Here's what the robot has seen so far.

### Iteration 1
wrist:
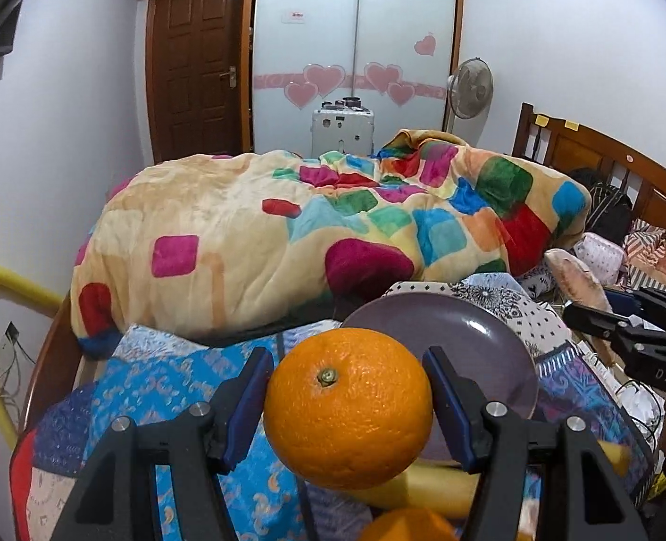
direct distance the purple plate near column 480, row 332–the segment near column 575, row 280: 13.5 cm
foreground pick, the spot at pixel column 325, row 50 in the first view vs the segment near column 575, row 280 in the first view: the segment near column 575, row 280 in the first view

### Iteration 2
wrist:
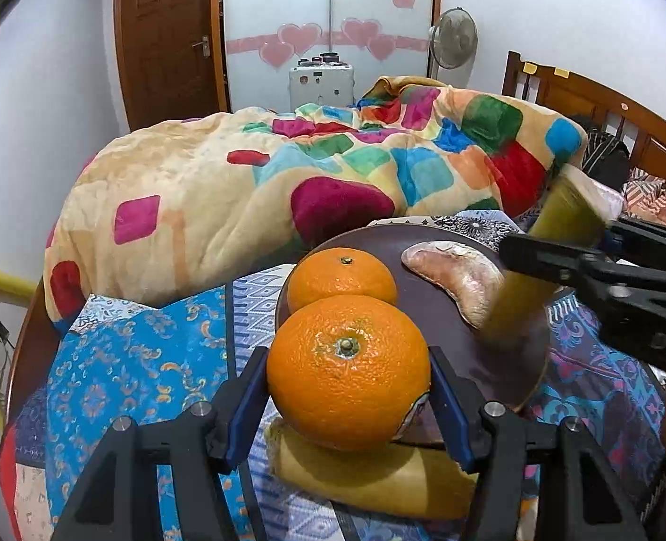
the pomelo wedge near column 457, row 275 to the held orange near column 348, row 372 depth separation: 12.3 cm

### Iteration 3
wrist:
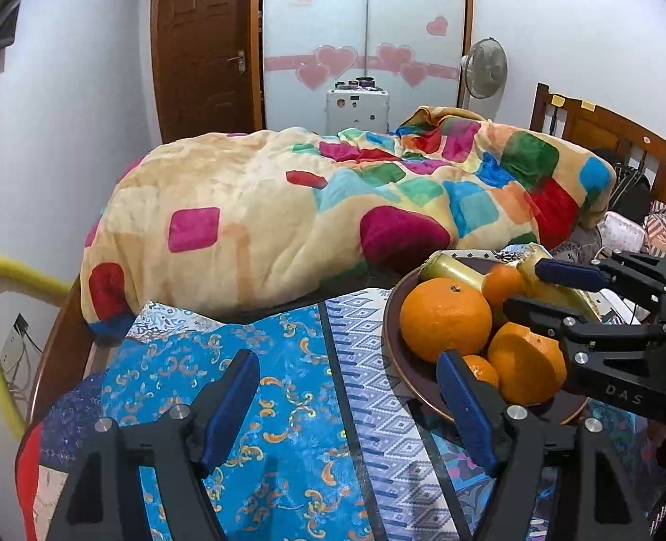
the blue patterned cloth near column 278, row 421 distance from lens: 17.1 cm
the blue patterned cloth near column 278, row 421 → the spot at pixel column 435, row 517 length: 11.9 cm
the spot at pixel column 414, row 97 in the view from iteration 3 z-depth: 175.6 cm
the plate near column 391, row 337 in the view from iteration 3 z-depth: 20.6 cm
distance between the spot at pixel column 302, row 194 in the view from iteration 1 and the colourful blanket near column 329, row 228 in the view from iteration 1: 27.5 cm
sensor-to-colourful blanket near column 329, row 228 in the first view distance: 46.3 cm
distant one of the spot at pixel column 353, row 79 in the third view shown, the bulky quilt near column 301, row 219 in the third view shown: the spot at pixel column 353, row 79 in the third view shown
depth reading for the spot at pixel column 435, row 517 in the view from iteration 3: 11.3 cm
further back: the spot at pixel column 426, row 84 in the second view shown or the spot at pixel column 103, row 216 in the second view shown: the spot at pixel column 426, row 84 in the second view shown
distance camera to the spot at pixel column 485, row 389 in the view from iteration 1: 21.8 cm
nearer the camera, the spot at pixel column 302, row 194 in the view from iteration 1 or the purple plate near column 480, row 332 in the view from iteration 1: the purple plate near column 480, row 332 in the view from iteration 1
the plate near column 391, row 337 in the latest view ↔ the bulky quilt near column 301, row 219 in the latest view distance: 29.1 cm
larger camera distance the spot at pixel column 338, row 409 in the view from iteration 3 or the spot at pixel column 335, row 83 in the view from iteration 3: the spot at pixel column 335, row 83 in the view from iteration 3
